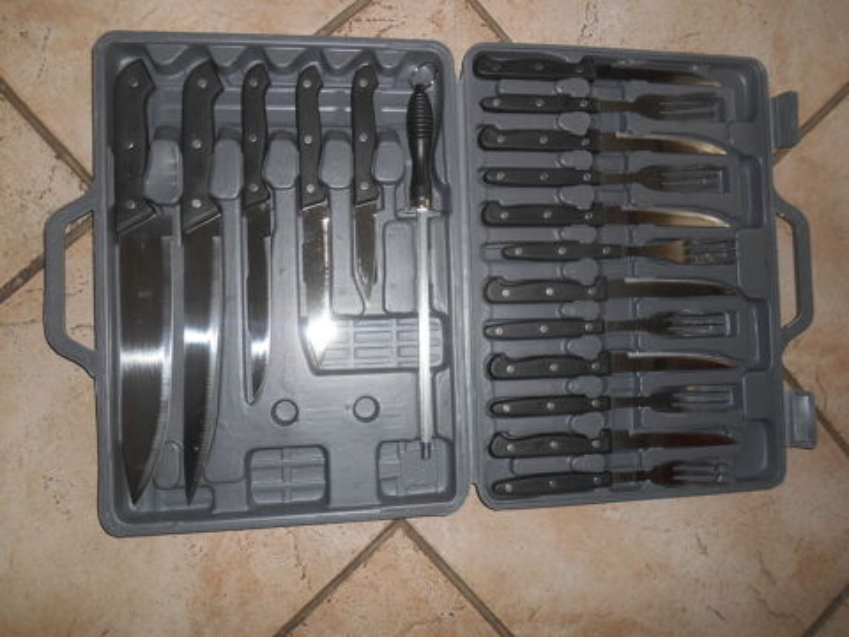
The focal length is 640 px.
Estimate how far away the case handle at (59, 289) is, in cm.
46.5
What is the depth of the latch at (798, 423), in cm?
55.6
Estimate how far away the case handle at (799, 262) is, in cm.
55.5
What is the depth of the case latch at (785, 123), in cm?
56.2
